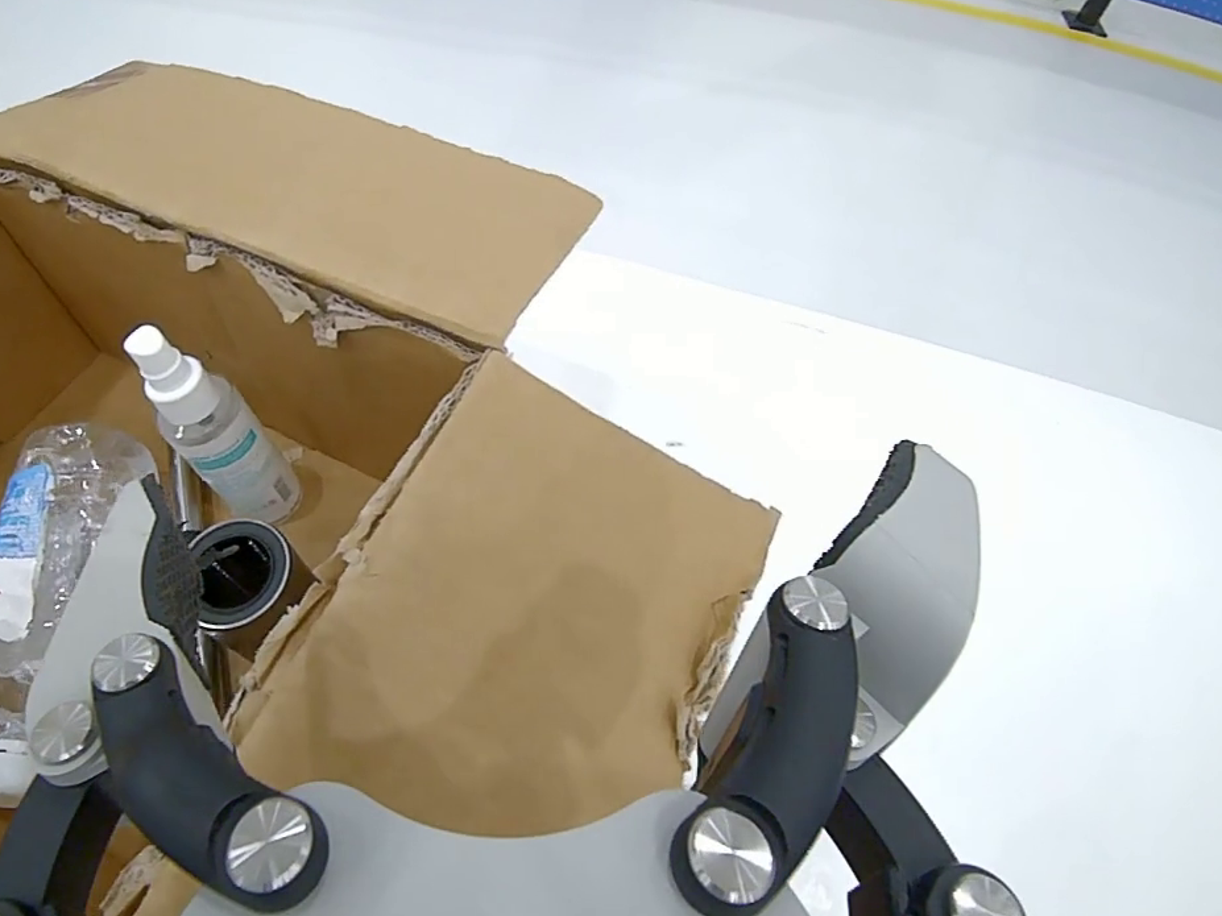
1. Judging by the image, how wide do you think the small spray bottle is, in millimetres? Answer in JSON.
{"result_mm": 39}
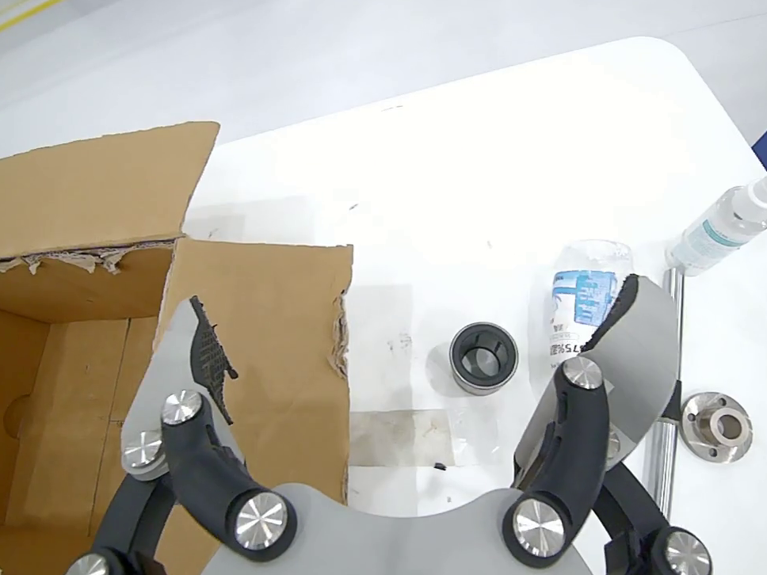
2. Judging by the image, how wide do you think the steel flange is, in millimetres? Answer in JSON.
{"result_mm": 53}
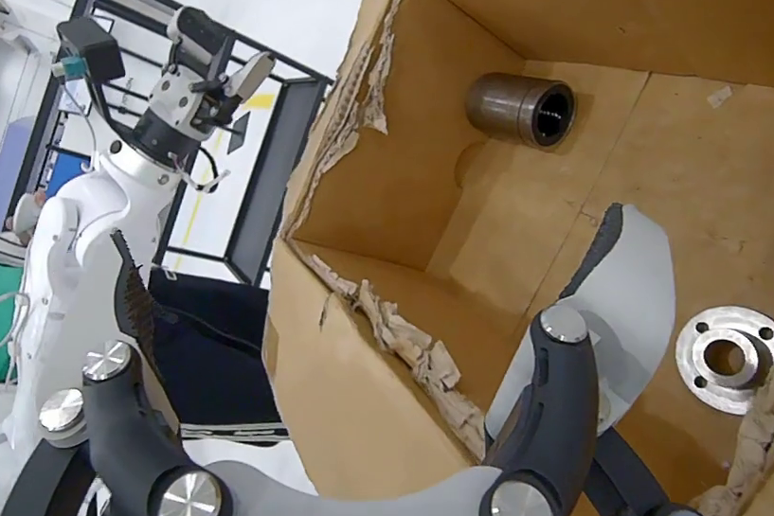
3. Judging by the image, how wide do you think the dark metal cylinder is, in millimetres? Answer in JSON.
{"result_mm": 54}
